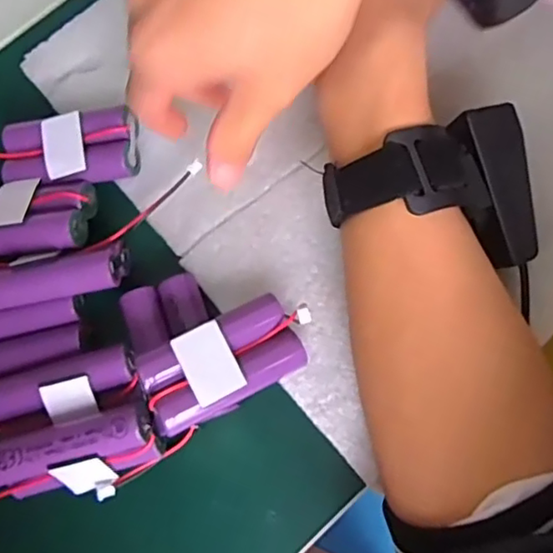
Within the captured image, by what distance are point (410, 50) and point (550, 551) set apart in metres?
0.184

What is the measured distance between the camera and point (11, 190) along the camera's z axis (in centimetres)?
29.8

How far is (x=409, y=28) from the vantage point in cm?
23.3

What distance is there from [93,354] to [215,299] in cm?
5.9

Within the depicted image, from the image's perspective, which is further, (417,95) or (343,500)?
(343,500)

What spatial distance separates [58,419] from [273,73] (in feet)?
0.569

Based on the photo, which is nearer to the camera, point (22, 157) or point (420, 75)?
point (420, 75)

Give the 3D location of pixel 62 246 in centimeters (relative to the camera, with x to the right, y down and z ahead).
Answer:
(-9.8, -1.4, 28.3)

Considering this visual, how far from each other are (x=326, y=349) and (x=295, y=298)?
0.027m

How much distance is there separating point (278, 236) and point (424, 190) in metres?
0.088

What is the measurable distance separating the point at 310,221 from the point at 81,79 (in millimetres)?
145

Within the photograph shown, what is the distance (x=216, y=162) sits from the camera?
0.247 m

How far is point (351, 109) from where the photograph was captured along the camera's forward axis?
233 mm

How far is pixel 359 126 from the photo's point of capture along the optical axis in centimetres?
23.3

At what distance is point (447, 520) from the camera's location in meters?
0.218

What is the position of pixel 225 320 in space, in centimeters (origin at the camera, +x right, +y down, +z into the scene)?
(-2.2, 1.9, 26.6)

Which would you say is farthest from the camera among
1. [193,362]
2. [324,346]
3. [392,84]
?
[324,346]

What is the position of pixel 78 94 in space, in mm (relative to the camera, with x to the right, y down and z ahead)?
(-104, -96, 317)

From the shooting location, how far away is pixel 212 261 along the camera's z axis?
0.958 feet

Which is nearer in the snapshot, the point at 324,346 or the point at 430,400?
the point at 430,400

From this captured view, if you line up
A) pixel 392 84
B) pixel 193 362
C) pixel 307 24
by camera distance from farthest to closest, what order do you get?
pixel 193 362 → pixel 392 84 → pixel 307 24

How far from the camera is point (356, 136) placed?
0.235 metres

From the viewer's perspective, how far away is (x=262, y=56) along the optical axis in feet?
0.675
